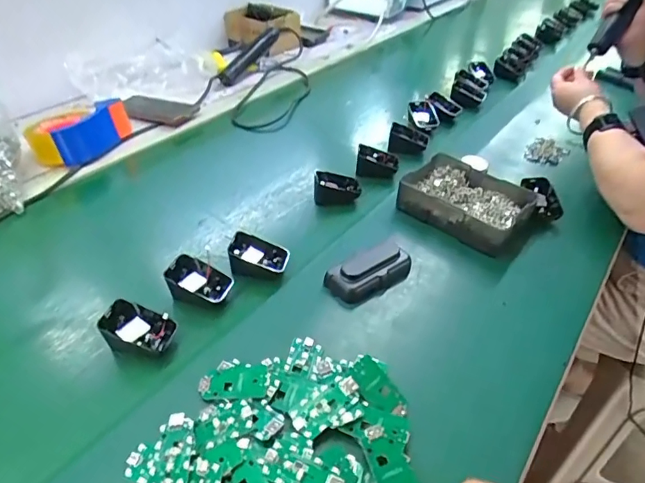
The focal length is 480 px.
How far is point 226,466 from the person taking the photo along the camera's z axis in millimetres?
384

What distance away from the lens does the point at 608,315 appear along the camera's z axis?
0.78 metres

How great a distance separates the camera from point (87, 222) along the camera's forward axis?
0.85 metres

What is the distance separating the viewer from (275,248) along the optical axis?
1.946 feet

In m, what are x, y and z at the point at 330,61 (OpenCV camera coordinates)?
(0.020, -0.448, 1.201)

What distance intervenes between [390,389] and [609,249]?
0.43 m

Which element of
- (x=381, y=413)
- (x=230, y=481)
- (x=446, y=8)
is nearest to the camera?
(x=230, y=481)

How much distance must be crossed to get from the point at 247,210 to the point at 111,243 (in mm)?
370

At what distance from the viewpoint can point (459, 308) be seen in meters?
0.56

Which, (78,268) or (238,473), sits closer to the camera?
(238,473)

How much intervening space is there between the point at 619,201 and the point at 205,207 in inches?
28.81

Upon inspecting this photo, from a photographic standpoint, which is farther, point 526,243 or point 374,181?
point 374,181

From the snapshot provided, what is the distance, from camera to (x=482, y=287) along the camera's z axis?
0.59 metres

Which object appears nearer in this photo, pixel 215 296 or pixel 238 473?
pixel 238 473

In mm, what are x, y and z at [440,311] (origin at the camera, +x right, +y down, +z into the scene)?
(136, 80, 557)

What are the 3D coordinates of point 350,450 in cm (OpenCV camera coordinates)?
(2.4, 17.8, 41.1)

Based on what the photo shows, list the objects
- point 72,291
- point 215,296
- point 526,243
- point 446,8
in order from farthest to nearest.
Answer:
point 446,8 > point 72,291 > point 526,243 > point 215,296

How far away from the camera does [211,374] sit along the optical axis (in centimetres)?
45.4

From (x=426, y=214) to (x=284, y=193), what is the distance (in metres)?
0.21

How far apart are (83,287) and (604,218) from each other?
0.88 m

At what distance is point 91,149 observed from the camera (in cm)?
78.7

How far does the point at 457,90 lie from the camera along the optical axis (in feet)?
3.29

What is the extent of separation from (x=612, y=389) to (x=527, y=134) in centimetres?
49.0
